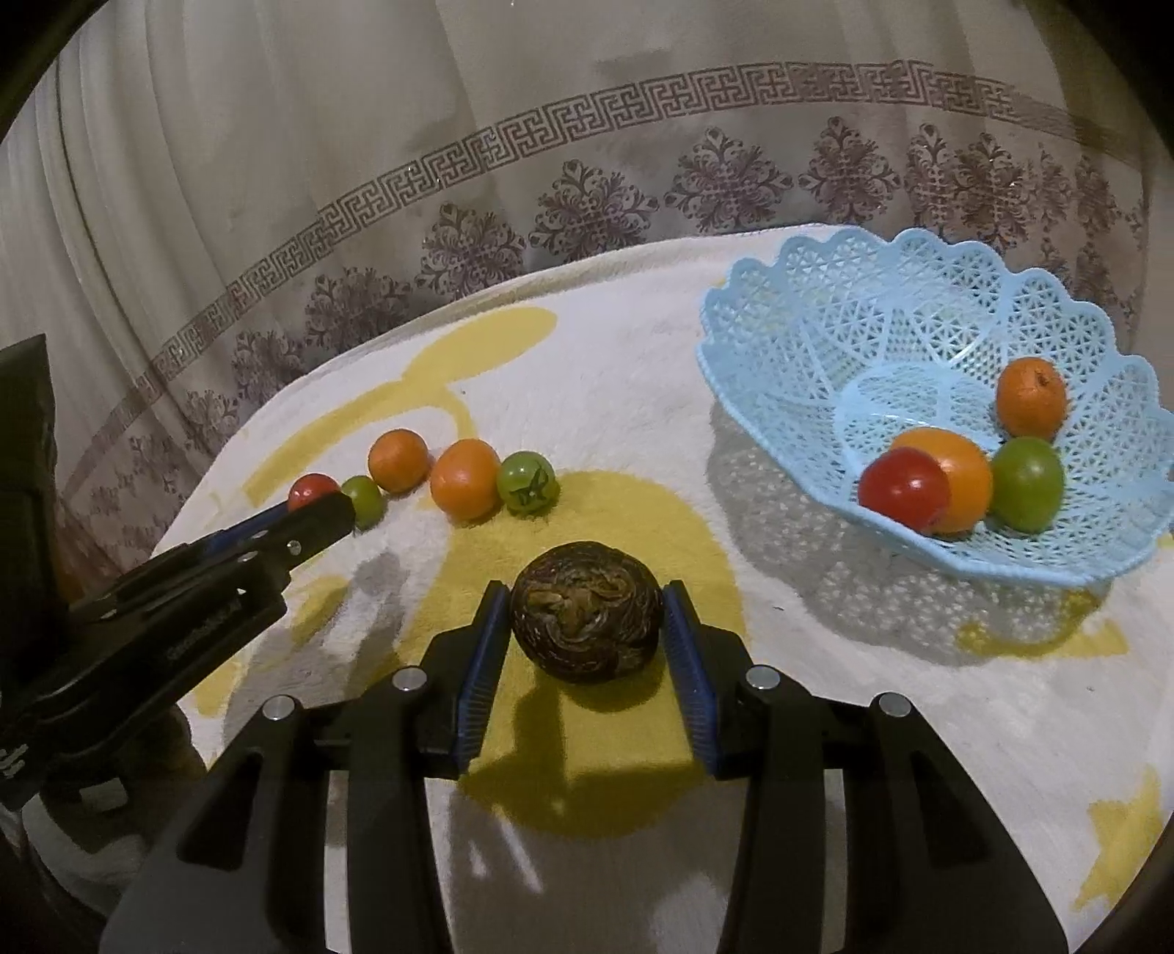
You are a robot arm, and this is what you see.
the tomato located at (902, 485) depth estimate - 4 inches
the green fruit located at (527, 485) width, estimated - 1 inch
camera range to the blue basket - 8 inches
